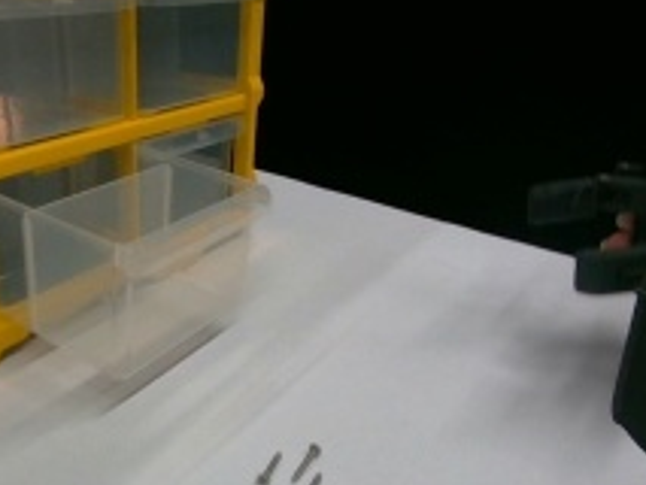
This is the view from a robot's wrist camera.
How far away does pixel (547, 271) sit from the point where this was shot? 22.6 inches.
From where this photo was taken, how far away is pixel (71, 231)? 12.1 inches.
What is the depth separation between pixel (153, 259) and pixel (595, 186), the farther of the two? 4.8 inches.
Tell me the distance from the camera to pixel (495, 347). 17.9 inches.
